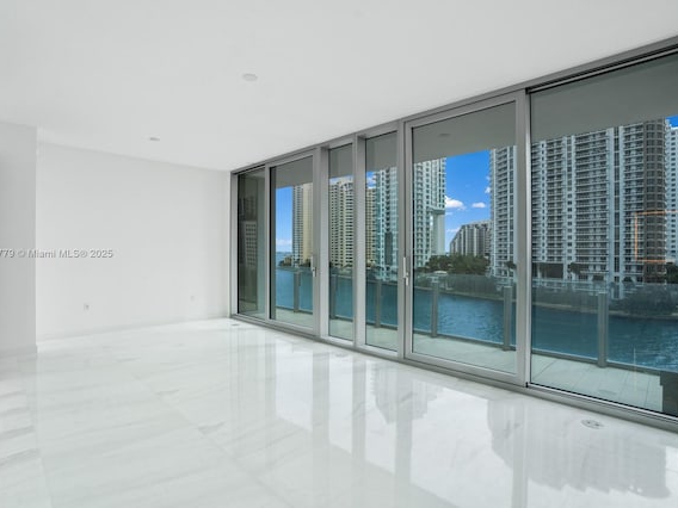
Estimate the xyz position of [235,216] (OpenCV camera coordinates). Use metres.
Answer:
(-1.90, -0.70, 7.69)

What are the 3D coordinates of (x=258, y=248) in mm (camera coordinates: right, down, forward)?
(-1386, -94, 7176)

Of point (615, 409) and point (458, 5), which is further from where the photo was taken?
point (615, 409)

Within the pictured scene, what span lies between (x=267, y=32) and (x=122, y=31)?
101 cm

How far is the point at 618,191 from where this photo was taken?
11.0 feet

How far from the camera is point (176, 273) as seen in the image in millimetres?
7150

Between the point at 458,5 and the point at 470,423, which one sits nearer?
the point at 458,5

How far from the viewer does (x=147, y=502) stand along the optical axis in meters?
2.14

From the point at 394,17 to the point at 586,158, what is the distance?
2.04 m

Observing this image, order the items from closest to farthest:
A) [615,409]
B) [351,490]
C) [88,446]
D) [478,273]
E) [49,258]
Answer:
[351,490] < [88,446] < [615,409] < [478,273] < [49,258]

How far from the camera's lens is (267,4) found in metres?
2.61

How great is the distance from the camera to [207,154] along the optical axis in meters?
6.43

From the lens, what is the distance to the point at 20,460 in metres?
2.54

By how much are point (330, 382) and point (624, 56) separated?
3672mm

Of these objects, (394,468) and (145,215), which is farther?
(145,215)

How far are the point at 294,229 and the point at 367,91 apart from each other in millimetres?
2960

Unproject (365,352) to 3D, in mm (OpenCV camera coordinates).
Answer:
(331, 1206, 5100)

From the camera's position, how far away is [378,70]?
3.50 metres

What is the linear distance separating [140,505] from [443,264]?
3.39m

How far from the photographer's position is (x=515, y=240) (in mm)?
3871

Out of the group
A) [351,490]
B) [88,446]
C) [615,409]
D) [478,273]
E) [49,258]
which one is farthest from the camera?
[49,258]

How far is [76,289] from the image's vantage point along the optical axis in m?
6.07

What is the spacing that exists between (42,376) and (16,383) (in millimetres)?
253
